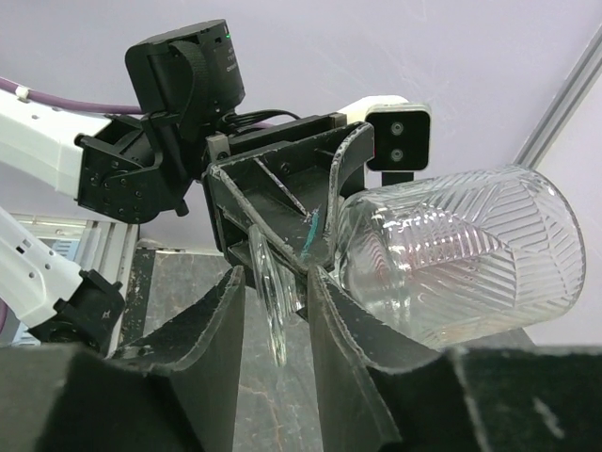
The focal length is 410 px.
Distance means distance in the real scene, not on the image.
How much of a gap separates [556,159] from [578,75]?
14.6 centimetres

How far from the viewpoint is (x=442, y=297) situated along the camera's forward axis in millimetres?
137

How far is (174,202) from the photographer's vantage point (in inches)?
11.60

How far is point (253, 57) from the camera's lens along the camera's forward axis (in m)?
0.610

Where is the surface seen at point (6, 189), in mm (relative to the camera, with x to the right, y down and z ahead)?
(-496, -61, 653)

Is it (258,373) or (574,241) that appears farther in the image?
(258,373)

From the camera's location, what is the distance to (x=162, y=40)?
242 mm

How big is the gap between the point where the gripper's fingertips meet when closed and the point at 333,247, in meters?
0.027

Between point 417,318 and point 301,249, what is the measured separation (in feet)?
0.169

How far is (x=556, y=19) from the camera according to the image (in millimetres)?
672

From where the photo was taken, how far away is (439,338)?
143 millimetres

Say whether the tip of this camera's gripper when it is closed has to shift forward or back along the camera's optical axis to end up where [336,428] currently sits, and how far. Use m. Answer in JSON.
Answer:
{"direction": "back", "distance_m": 0.069}

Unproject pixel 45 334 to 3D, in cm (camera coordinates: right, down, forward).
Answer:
(-25.7, 11.0, 39.3)

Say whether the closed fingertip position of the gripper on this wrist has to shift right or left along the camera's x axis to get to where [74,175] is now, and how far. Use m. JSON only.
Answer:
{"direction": "left", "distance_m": 0.159}

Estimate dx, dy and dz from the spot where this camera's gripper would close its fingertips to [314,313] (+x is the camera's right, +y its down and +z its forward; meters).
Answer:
(0.013, 0.009, -0.023)

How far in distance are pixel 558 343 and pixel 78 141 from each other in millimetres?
816

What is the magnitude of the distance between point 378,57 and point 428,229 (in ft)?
1.907

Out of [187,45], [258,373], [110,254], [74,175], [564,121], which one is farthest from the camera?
[564,121]

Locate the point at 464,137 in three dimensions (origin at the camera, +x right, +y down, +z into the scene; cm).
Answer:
(30.4, -16.6, 77.4)

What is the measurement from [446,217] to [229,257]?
4.63 inches

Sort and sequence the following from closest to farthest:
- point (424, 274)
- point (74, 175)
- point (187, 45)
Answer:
point (424, 274)
point (187, 45)
point (74, 175)

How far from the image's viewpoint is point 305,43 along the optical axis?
2.014 ft

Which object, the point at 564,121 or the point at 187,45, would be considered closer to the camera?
the point at 187,45

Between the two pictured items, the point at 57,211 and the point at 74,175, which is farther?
the point at 57,211

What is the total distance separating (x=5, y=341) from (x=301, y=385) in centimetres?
39.6

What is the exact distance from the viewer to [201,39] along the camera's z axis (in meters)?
0.243

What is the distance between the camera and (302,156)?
222mm
